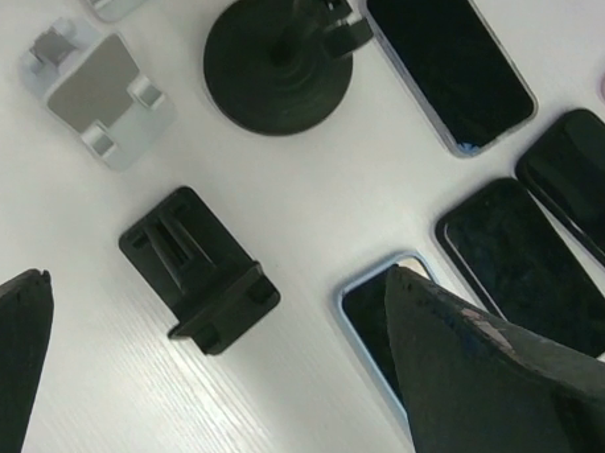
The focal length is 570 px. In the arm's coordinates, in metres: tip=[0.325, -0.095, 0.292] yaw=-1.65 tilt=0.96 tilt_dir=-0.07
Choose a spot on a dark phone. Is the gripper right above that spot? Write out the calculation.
Dark phone: pixel (599, 189)
Where the gripper would land: (224, 260)
Gap right in the picture ≈ 0.283 m
Gap up in the picture ≈ 0.051 m
Picture right, in the arm's axes = (cos(yaw), sin(yaw)) = (cos(-1.65), sin(-1.65)) = (-0.079, -0.997)
Picture up, in the arm's axes = (-sin(yaw), cos(yaw)) = (0.997, -0.079)
Move = gap right × picture right + gap up × picture up = 0.283 × (-0.079, -0.997) + 0.051 × (0.997, -0.079) = (0.028, -0.286) m
Goal = tip + move = (0.325, -0.095) + (0.028, -0.286) = (0.353, -0.381) m
Distance to move = √(0.028² + (-0.286)²) = 0.287 m
Lined up (within 0.02 m)? 0.287 ≥ 0.02, so no
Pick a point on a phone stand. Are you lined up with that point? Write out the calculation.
Phone stand: pixel (185, 255)
Where the gripper would land: (224, 260)
Gap right in the picture ≈ -0.025 m
Gap up in the picture ≈ 0.004 m
Picture right, in the arm's axes = (cos(yaw), sin(yaw)) = (cos(-1.65), sin(-1.65)) = (-0.079, -0.997)
Picture up, in the arm's axes = (-sin(yaw), cos(yaw)) = (0.997, -0.079)
Move = gap right × picture right + gap up × picture up = -0.025 × (-0.079, -0.997) + 0.004 × (0.997, -0.079) = (0.006, 0.025) m
Goal = tip + move = (0.325, -0.095) + (0.006, 0.025) = (0.331, -0.070) m
Distance to move = √(0.006² + 0.025²) = 0.026 m
Lined up (within 0.02 m)? 0.026 ≥ 0.02, so no
